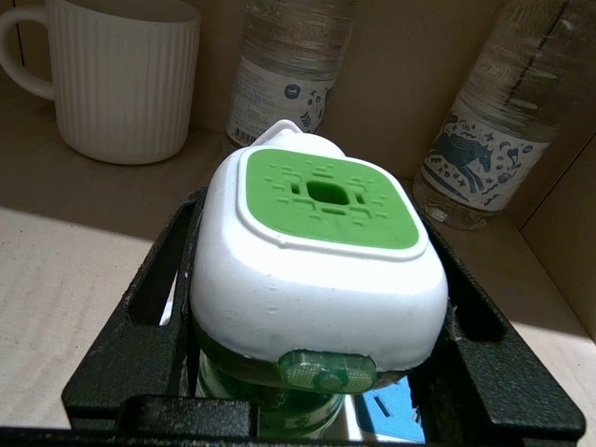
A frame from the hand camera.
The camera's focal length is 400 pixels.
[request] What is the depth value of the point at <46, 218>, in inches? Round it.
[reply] It's roughly 8 in from the lens.
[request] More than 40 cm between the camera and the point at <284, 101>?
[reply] No.
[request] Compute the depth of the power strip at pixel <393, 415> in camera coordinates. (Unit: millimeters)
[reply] It's about 158 mm away.
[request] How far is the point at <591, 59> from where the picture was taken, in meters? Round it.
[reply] The point at <591, 59> sits about 0.24 m away.
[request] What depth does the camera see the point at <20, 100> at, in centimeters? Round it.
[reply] The camera is 28 cm from the point at <20, 100>.
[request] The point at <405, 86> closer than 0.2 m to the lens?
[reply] No.
